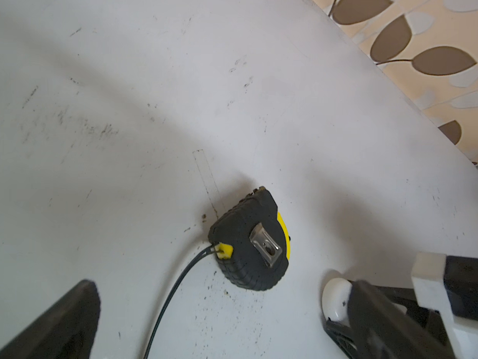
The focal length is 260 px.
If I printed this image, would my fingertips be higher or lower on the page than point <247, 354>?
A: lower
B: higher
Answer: B: higher
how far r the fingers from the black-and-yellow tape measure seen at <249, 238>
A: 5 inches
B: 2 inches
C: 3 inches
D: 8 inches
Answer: A: 5 inches
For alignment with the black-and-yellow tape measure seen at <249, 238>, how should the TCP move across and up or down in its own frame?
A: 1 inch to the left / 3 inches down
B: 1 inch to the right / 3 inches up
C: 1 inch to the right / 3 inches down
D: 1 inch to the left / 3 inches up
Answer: C: 1 inch to the right / 3 inches down
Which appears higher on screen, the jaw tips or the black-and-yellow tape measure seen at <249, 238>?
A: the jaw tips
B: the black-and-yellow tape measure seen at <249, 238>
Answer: B: the black-and-yellow tape measure seen at <249, 238>
